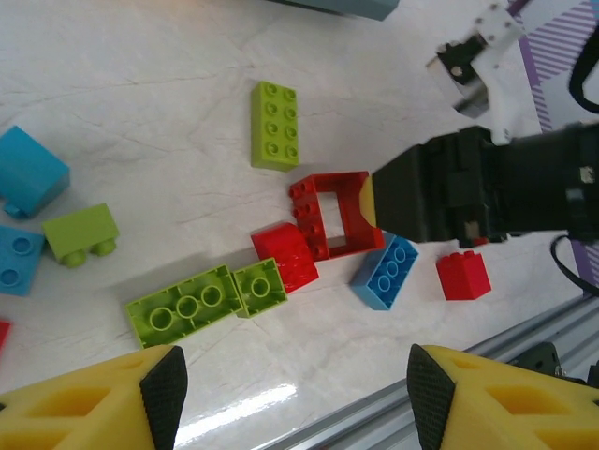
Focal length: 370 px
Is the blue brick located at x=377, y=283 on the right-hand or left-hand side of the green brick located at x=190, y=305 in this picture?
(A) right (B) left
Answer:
(A)
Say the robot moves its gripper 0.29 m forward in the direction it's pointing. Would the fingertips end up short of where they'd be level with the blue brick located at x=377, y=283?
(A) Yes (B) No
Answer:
(B)
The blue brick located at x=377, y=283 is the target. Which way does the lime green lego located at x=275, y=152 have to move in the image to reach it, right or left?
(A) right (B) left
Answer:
(A)
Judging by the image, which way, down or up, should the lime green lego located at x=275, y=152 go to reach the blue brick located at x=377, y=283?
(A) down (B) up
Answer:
(A)
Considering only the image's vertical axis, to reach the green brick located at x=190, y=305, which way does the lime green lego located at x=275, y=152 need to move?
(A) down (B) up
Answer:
(A)
